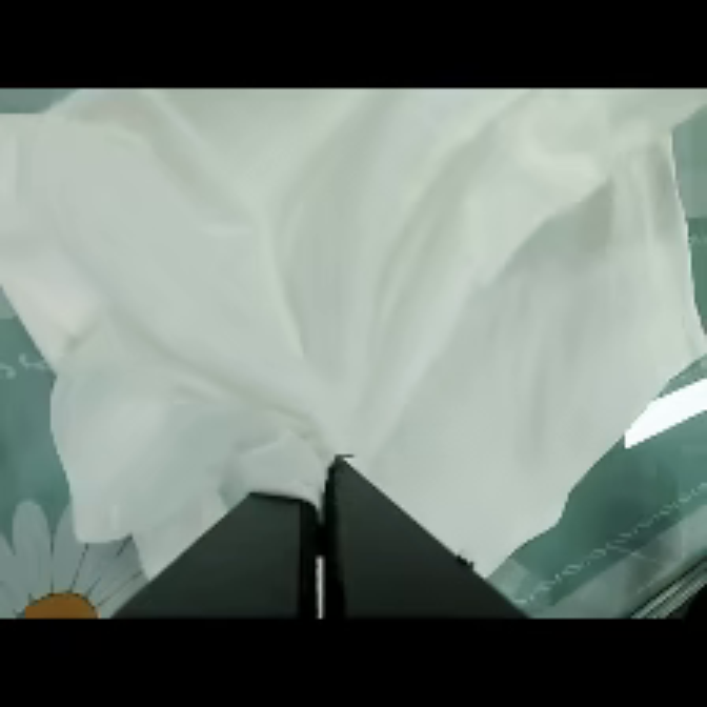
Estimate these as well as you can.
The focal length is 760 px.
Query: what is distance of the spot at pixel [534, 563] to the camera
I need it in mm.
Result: 521 millimetres
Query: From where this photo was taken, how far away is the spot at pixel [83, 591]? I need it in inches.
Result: 12.3 inches
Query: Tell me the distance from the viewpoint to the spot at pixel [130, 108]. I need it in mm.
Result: 290 millimetres
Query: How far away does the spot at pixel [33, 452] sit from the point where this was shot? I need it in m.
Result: 0.295 metres
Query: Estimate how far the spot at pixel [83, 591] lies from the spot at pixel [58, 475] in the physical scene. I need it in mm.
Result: 51 millimetres
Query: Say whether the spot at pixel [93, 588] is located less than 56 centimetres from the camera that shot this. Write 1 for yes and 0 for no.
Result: 1
